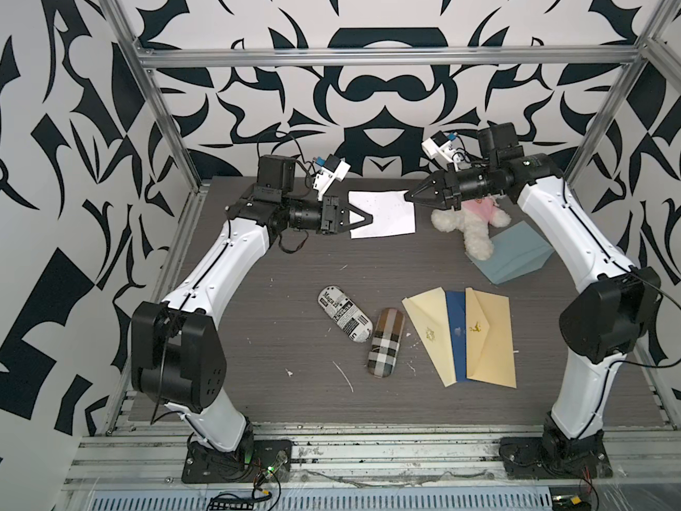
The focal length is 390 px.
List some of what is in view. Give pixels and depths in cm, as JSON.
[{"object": "white black patterned glasses case", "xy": [338, 306], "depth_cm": 92.2}, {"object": "brown plaid glasses case", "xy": [384, 348], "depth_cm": 85.9}]
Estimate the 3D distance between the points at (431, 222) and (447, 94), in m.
0.341
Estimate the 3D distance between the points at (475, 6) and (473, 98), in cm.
23.4
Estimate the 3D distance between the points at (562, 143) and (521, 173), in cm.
66.2
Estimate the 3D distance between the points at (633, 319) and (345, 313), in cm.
56.6
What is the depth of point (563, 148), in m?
1.181
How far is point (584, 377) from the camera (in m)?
0.577
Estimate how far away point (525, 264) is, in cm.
103.6
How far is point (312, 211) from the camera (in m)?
0.700
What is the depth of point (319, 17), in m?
0.885
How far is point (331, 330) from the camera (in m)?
0.919
